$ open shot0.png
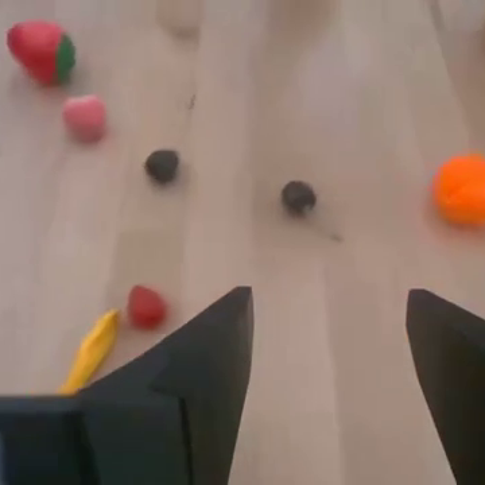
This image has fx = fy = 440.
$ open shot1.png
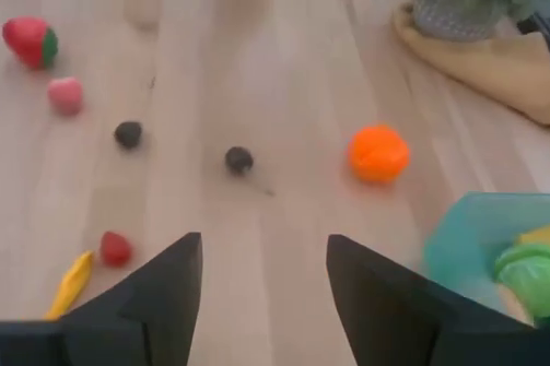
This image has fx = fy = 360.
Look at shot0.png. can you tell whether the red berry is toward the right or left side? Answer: left
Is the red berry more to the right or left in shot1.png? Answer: left
